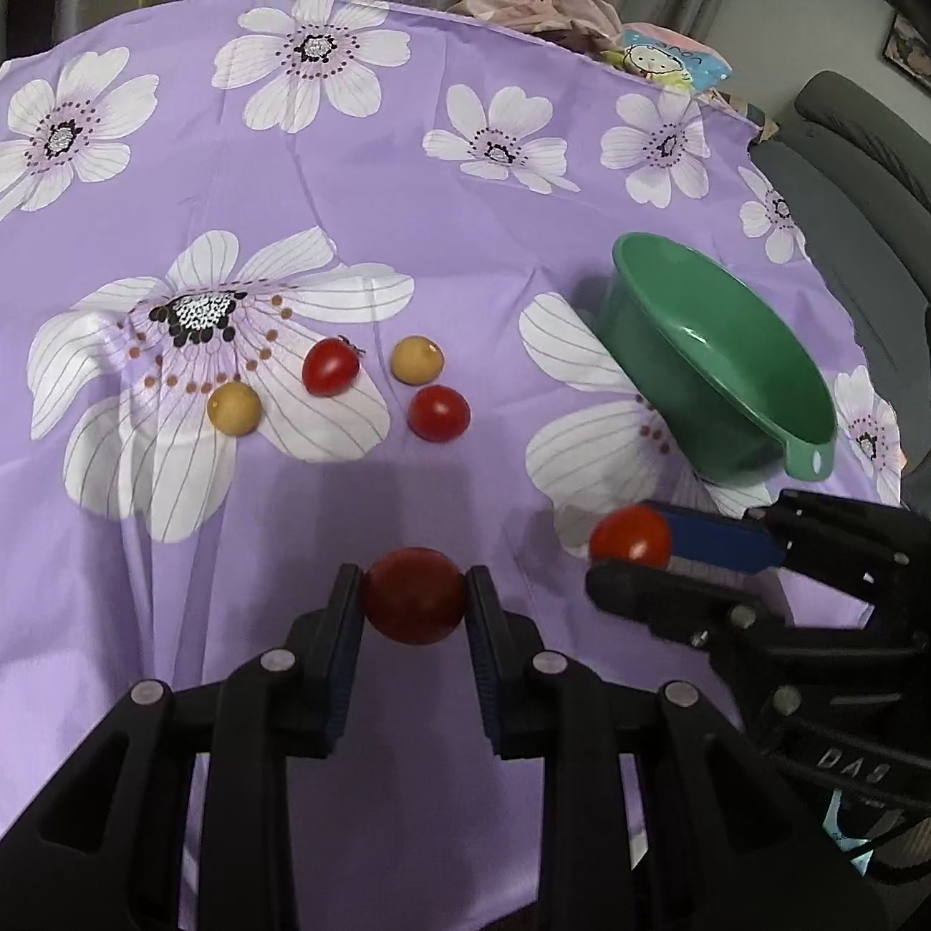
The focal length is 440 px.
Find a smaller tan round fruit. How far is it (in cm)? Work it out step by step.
Pixel: (416, 360)
Endpoints: (394, 349), (440, 372)
Span in the image = sqrt((440 - 394)^2 + (372 - 349)^2) = 51 px
Physical span ≈ 2.8 cm
Distance from the camera = focal length * physical span / span in the image = 440 * 2.8 / 51 = 24.2 cm
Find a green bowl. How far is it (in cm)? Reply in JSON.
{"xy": [674, 302], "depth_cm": 31.1}
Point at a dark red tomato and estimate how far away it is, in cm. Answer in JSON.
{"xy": [634, 535], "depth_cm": 11.9}
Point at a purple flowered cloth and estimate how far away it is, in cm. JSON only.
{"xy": [165, 202], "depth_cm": 29.6}
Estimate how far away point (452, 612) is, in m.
0.11
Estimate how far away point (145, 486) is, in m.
0.17
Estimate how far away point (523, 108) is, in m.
0.47
